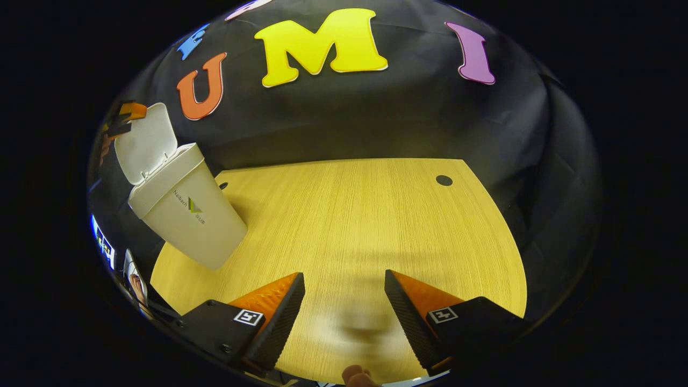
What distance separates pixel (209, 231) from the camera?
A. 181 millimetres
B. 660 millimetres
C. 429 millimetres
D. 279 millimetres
D
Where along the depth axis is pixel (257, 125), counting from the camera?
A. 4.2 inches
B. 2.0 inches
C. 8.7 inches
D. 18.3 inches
D
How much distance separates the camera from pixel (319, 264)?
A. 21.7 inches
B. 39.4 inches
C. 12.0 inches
C
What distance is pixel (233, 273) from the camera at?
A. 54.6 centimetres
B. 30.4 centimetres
B
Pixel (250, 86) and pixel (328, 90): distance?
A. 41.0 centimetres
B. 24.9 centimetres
B
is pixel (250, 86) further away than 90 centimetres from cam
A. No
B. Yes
A
